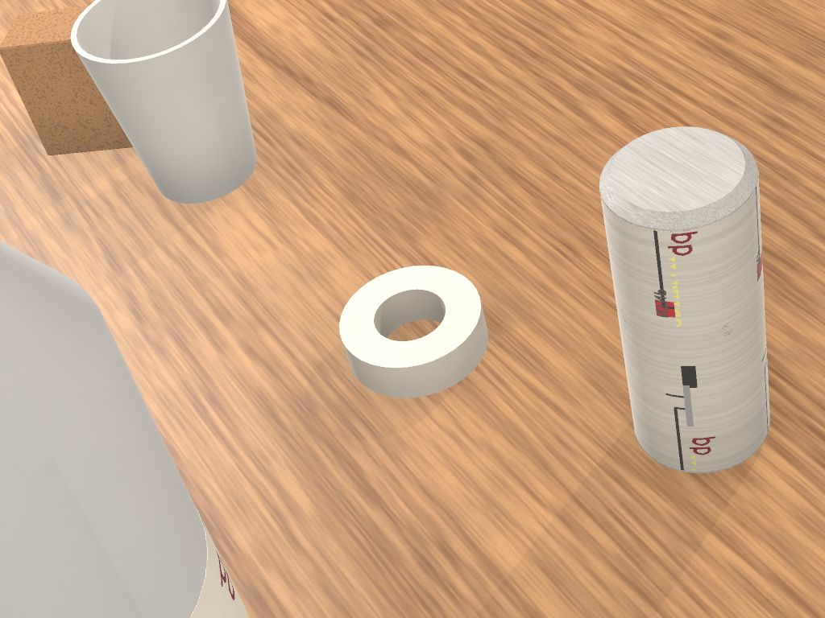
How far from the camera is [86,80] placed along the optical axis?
2.524 ft

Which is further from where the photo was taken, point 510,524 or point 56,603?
point 510,524

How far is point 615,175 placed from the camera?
19.29 inches

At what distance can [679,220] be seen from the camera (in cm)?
47.1

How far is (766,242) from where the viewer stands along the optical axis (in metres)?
0.65

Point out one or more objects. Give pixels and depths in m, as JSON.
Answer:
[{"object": "cup", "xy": [172, 90], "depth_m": 0.693}]

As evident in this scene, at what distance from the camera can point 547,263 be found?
66.5 centimetres

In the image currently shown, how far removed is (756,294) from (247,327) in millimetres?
259

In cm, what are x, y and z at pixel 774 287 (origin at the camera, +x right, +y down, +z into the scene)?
(15.6, -0.9, 62.5)

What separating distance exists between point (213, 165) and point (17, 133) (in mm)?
163

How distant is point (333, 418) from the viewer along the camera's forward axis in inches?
24.47

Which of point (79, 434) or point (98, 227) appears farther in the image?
point (98, 227)

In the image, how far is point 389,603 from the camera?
54.7 cm

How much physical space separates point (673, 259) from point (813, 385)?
0.13 meters

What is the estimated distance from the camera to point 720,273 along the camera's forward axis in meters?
0.49

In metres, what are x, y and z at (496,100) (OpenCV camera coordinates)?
(0.044, -0.110, 0.763)

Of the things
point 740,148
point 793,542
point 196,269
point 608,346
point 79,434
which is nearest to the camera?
point 79,434

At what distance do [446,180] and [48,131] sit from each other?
0.23 m
